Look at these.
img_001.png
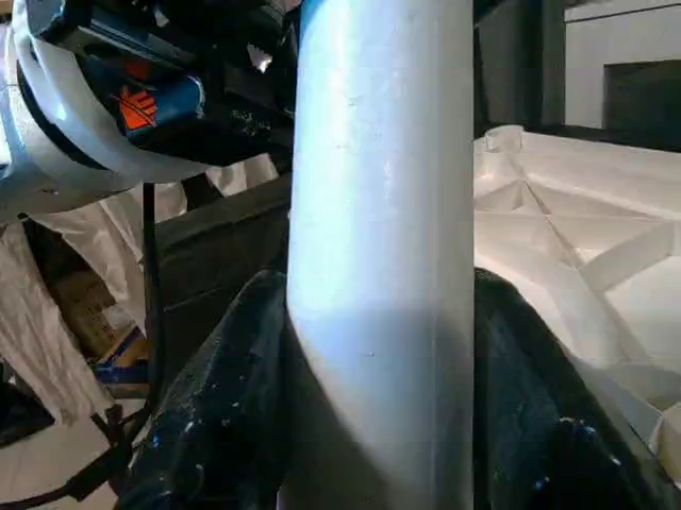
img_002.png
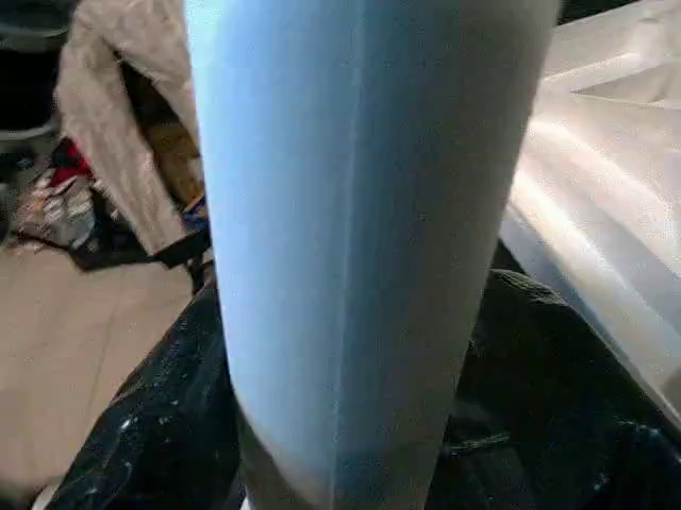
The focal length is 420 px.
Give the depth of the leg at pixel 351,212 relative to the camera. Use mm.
Around 47 millimeters.
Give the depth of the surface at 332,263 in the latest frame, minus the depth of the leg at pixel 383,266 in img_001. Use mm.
-30 millimeters.
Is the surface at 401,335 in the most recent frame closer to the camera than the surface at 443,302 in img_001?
Yes.
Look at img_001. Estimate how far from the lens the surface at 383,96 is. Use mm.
Around 87 millimeters.
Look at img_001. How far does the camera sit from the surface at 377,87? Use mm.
Around 87 millimeters.
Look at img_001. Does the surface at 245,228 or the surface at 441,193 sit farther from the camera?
The surface at 245,228.
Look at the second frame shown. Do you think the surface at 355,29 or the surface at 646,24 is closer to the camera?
The surface at 355,29.
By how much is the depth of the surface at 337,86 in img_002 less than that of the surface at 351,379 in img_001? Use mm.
37 millimeters.
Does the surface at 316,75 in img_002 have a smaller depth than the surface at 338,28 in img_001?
Yes.
